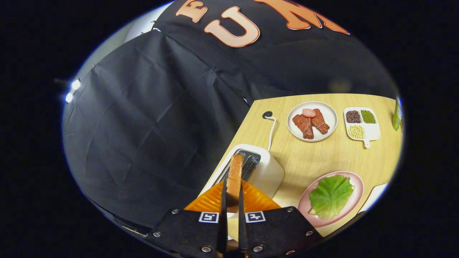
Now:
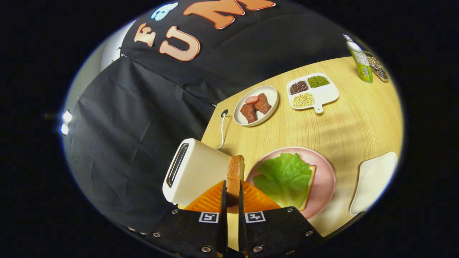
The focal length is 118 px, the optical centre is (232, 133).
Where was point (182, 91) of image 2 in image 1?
[215, 77]
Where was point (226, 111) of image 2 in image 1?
[268, 113]
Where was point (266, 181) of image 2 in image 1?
[320, 197]
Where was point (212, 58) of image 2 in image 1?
[266, 53]
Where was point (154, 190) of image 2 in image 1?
[159, 179]
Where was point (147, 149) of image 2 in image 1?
[161, 134]
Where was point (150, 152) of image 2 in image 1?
[165, 138]
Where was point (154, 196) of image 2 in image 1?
[158, 186]
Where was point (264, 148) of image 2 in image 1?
[319, 166]
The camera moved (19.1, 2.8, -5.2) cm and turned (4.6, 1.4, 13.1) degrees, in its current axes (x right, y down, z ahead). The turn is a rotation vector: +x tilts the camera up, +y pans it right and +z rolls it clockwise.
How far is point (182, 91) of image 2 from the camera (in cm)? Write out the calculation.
In image 1: (215, 77)
Lens distortion: too large to triangulate
Depth by eye: about 94.6 cm
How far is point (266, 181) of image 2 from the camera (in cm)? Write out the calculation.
In image 1: (320, 197)
Lens distortion: too large to triangulate
Depth by eye: about 23.9 cm
